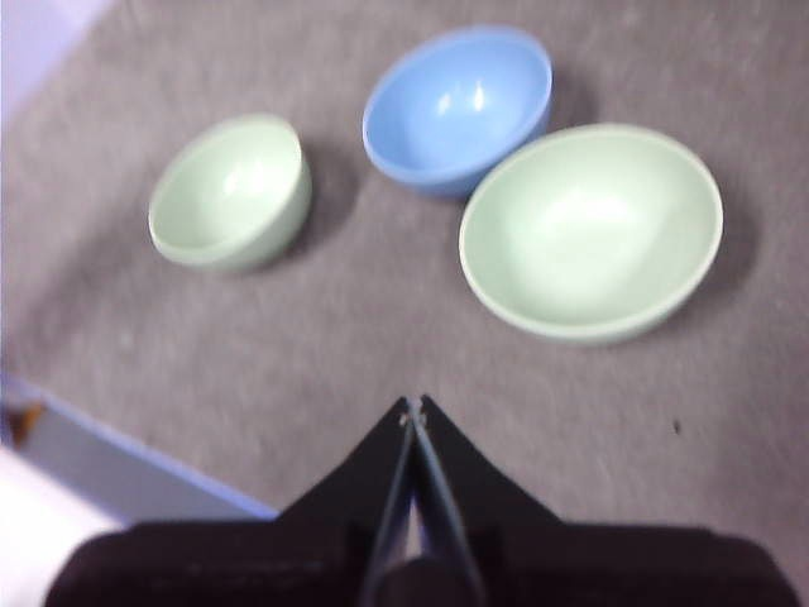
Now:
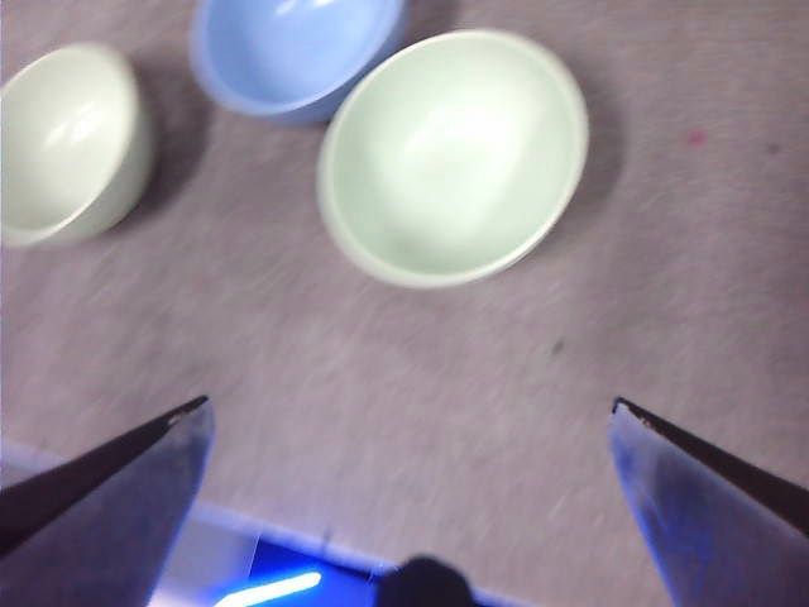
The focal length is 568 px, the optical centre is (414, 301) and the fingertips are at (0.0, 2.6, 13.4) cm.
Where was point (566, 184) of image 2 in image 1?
[701, 262]
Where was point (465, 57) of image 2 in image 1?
[606, 151]
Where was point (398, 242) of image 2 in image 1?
[521, 298]
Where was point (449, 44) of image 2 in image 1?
[591, 139]
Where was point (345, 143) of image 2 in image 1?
[482, 210]
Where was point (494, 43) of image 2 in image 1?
[635, 140]
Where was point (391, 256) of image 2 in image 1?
[512, 306]
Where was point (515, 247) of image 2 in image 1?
[643, 309]
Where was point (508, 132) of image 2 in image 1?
[640, 219]
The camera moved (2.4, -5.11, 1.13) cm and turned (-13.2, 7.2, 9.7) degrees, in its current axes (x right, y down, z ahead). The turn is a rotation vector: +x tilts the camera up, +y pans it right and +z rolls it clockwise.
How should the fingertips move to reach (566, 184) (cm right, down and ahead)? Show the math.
In image 1: (701, 262)
Lens distortion: small
Corrected for the turn = (701, 262) rotated by (13.2, -7.2, -9.7) degrees = (607, 89)
Shift in y = 89 − 184 = -95 px
Pixels from centre = 89 − 301 = -212 px
Depth = (focal length × move down − pixels from centre × move ahead) ÷ shift = (568 × (-5.11) − (-212) × 1.13) ÷ (-95) = (-2902.48 − (-239.56)) ÷ (-95) = -2662.92 ÷ (-95) = 28.0 cm
Right of the camera = (x − centre x) × depth ÷ focal length = (566 − 414) × 28.0 ÷ 568 = 7.5 cm
Down from the camera = (y − centre y) × depth ÷ focal length = (184 − 301) × 28.0 ÷ 568 = -5.8 cm
From the fingertips = (right, down, depth) − fingertips = (7.5, -5.8, 28.0) − (0.0, 2.6, 13.4) = (7.5, -8.4, 14.6) cm
Between the fingers? no
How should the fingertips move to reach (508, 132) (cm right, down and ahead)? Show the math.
In image 1: (640, 219)
Lens distortion: small
Corrected for the turn = (640, 219) rotated by (13.2, -7.2, -9.7) degrees = (545, 52)
Shift in y = 52 − 132 = -80 px
Pixels from centre = 52 − 301 = -249 px
Depth = (focal length × move down − pixels from centre × move ahead) ÷ shift = (568 × (-5.11) − (-249) × 1.13) ÷ (-80) = (-2902.48 − (-281.37)) ÷ (-80) = -2621.11 ÷ (-80) = 32.8 cm
Right of the camera = (x − centre x) × depth ÷ focal length = (508 − 414) × 32.8 ÷ 568 = 5.4 cm
Down from the camera = (y − centre y) × depth ÷ focal length = (132 − 301) × 32.8 ÷ 568 = -9.8 cm
From the fingertips = (right, down, depth) − fingertips = (5.4, -9.8, 32.8) − (0.0, 2.6, 13.4) = (5.4, -12.4, 19.4) cm
Between the fingers? no
